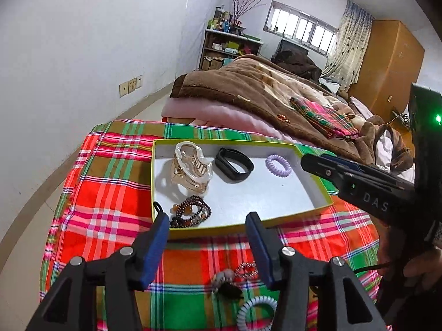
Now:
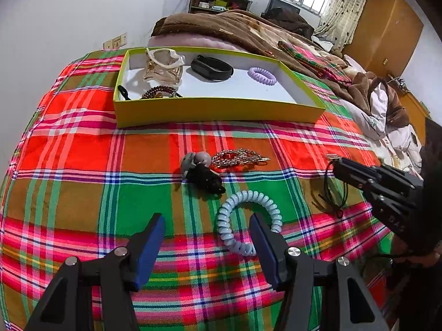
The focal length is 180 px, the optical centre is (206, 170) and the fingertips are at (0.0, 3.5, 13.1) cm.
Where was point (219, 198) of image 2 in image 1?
[238, 302]
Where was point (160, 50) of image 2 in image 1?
[185, 144]
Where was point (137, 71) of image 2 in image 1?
[164, 163]
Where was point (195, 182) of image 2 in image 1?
[222, 293]
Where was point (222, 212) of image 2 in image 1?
[240, 313]
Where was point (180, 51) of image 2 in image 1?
[204, 143]
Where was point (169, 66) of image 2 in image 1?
[198, 179]
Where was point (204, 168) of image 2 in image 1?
[230, 285]
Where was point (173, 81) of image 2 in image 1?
[201, 190]
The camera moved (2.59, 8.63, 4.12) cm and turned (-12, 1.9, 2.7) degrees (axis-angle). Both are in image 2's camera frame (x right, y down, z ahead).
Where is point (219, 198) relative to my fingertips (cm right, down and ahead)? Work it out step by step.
Same point in image 1: (238, 302)
Lens distortion: too large to triangulate
Depth by eye ≈ 14.5 cm
Right of the camera = (x − centre x) × depth / focal length = (219 − 206) × 14.5 / 180 = 1.0 cm
Down from the camera = (y − centre y) × depth / focal length = (198 − 170) × 14.5 / 180 = 2.3 cm
Offset = (right, down, depth) − fingertips = (1.0, 2.3, 14.5) − (0.0, 3.5, 13.1) = (1.0, -1.2, 1.4) cm
Between the fingers? no
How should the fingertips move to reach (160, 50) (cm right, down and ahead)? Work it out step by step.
Same point in image 1: (185, 144)
Lens distortion: too large to triangulate
Depth by eye ≈ 21.8 cm
Right of the camera ≈ -6.8 cm
Down from the camera ≈ -17.9 cm
Offset = (right, down, depth) − fingertips = (-6.8, -17.9, 21.8) − (0.0, 3.5, 13.1) = (-6.8, -21.4, 8.7) cm
Between the fingers? no
